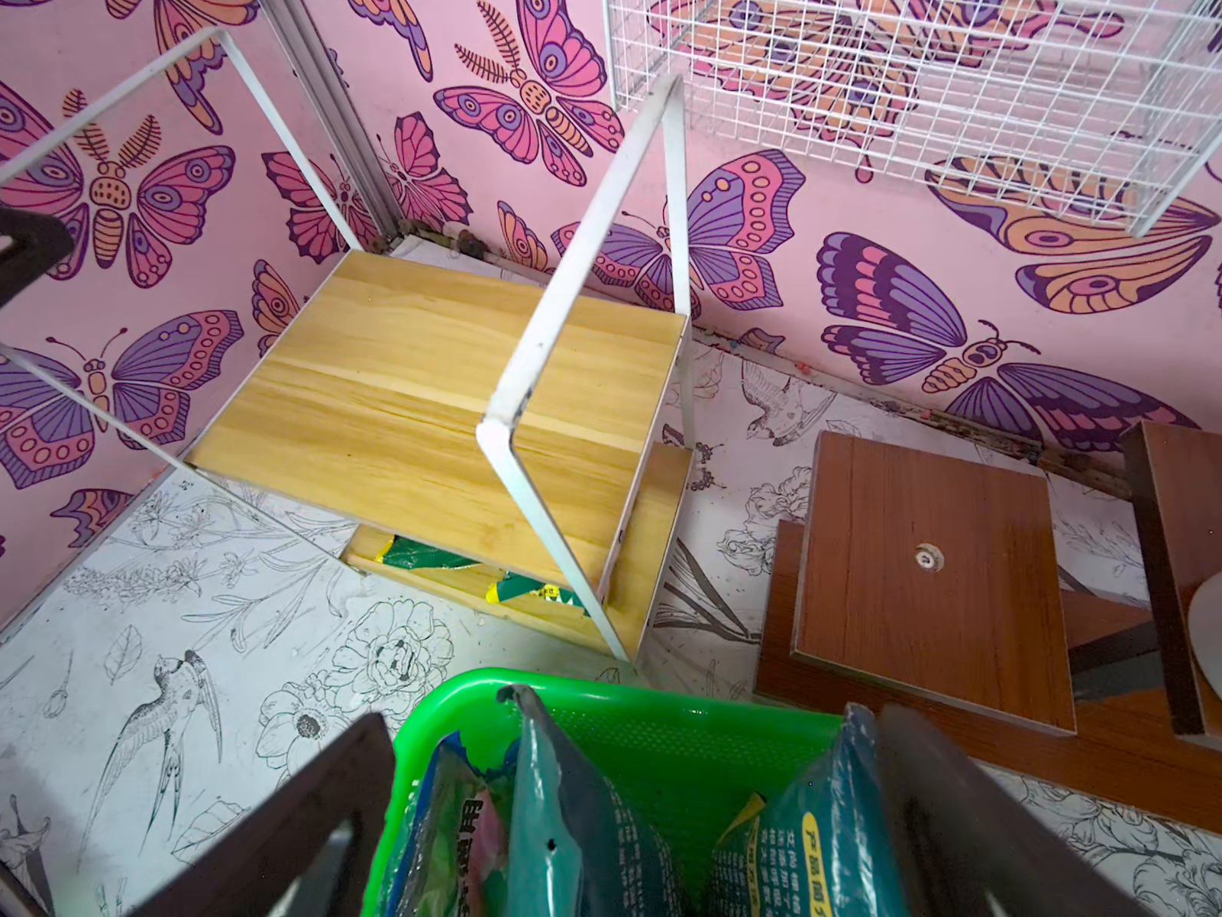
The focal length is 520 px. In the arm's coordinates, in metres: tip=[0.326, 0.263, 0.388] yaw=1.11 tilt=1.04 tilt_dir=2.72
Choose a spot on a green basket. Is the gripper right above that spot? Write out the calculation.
Green basket: at (686, 753)
Spot straight below the gripper: (664, 795)
Offset right in the picture ≈ 0.018 m
Offset up in the picture ≈ 0.023 m
Picture right, in the arm's axes = (cos(yaw), sin(yaw)) = (cos(1.11), sin(1.11)) = (0.445, 0.896)
Picture up, in the arm's axes = (-sin(yaw), cos(yaw)) = (-0.896, 0.445)
Move = offset right · picture right + offset up · picture up = 0.018 · (0.445, 0.896) + 0.023 · (-0.896, 0.445) = (-0.013, 0.026) m
New position = tip + move = (0.326, 0.263) + (-0.013, 0.026) = (0.313, 0.289) m
Distance to move = √((-0.013)² + 0.026²) = 0.029 m
Lined up (within 0.02 m)? 0.029 ≥ 0.02, so no
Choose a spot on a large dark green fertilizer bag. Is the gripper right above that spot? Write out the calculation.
Large dark green fertilizer bag: at (590, 857)
Spot straight below the gripper: (664, 795)
Offset right in the picture ≈ -0.018 m
Offset up in the picture ≈ -0.020 m
Picture right, in the arm's axes = (cos(yaw), sin(yaw)) = (cos(1.11), sin(1.11)) = (0.445, 0.896)
Picture up, in the arm's axes = (-sin(yaw), cos(yaw)) = (-0.896, 0.445)
Move = offset right · picture right + offset up · picture up = -0.018 · (0.445, 0.896) + (-0.020) · (-0.896, 0.445) = (0.010, -0.025) m
New position = tip + move = (0.326, 0.263) + (0.010, -0.025) = (0.336, 0.238) m
Distance to move = √(0.010² + (-0.025)²) = 0.027 m
Lined up (within 0.02 m)? 0.027 ≥ 0.02, so no
